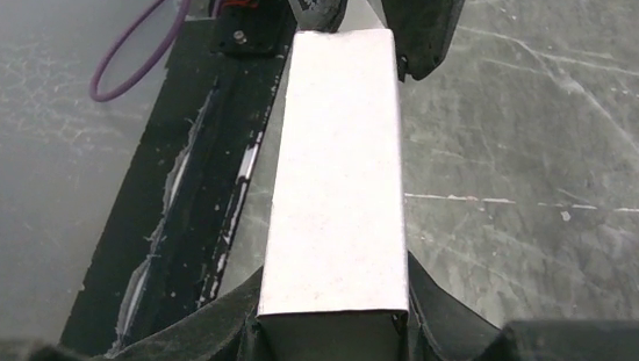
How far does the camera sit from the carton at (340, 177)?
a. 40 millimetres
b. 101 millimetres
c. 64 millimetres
b
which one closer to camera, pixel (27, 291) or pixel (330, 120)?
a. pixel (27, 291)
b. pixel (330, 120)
b
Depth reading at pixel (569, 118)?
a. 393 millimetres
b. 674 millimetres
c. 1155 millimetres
a
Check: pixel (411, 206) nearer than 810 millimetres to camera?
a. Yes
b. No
a
